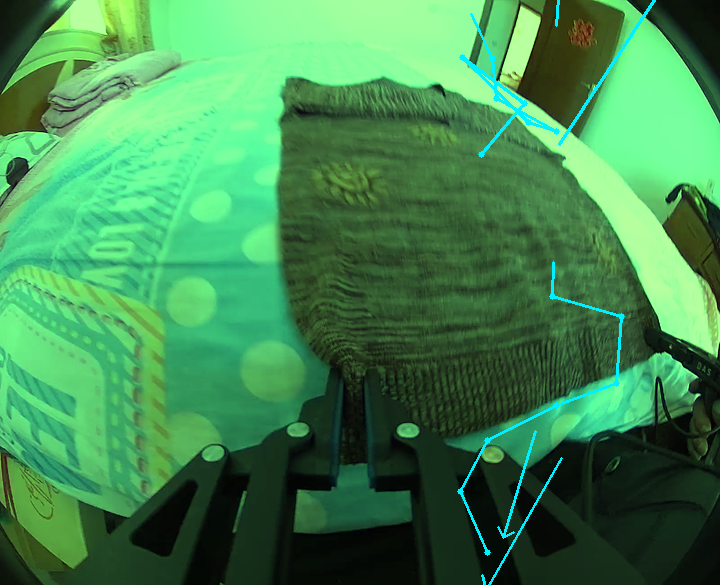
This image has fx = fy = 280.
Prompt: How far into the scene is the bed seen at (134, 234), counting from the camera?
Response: As far as I can tell, the bed seen at (134, 234) is 14.4 cm from the camera.

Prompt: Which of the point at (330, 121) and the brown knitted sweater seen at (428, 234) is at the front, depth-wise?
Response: Measured from the camera, the closer of the point at (330, 121) and the brown knitted sweater seen at (428, 234) is the brown knitted sweater seen at (428, 234).

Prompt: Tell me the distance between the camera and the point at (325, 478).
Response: In this image, the depth of the point at (325, 478) is roughly 6.3 cm.

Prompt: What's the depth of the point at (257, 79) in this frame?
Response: The range from the camera to the point at (257, 79) is 35.3 cm.

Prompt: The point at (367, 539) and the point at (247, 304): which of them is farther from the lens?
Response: In terms of distance to the camera, between the point at (367, 539) and the point at (247, 304) the larger belongs to the point at (247, 304).

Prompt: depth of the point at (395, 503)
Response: As far as I can tell, the point at (395, 503) is 10.5 cm from the camera.

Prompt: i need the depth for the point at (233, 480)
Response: The estimated depth of the point at (233, 480) from the camera is 6.1 cm.

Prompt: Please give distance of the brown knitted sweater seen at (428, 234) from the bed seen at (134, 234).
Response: The brown knitted sweater seen at (428, 234) and the bed seen at (134, 234) are 20.2 cm apart.

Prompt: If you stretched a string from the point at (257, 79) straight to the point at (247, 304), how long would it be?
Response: The 3D distance between the point at (257, 79) and the point at (247, 304) comes to 48.5 cm.

